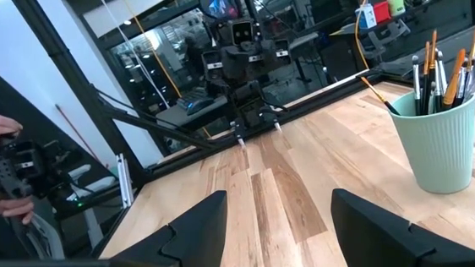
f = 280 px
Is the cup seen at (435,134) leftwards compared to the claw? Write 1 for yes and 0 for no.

0

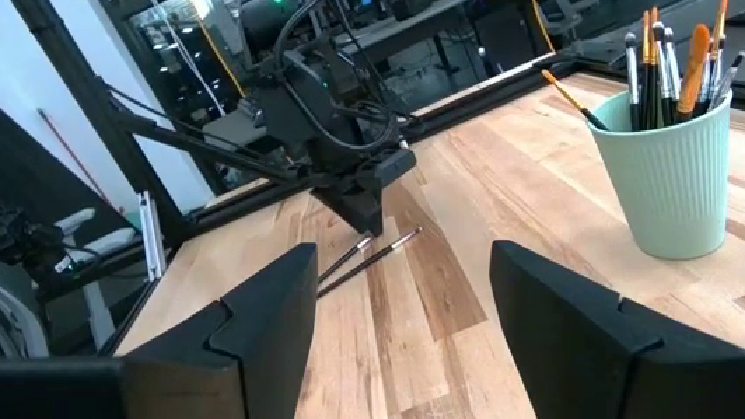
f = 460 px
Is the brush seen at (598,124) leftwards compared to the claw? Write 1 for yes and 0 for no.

0

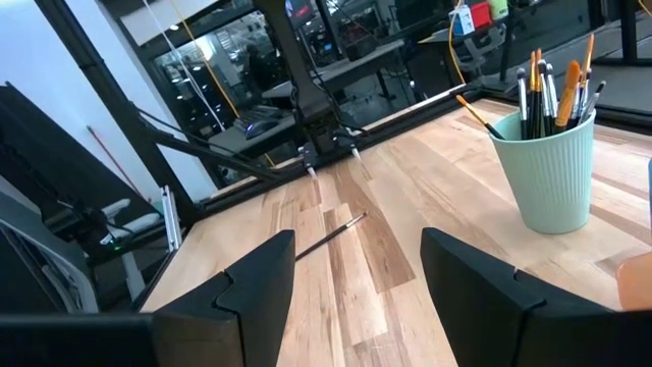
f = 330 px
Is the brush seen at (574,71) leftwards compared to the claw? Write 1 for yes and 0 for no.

0

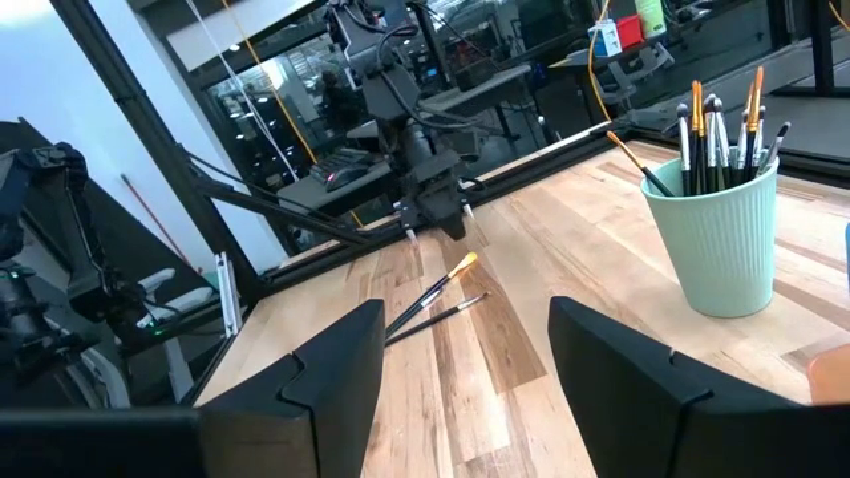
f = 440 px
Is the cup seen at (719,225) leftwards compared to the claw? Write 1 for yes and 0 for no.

0

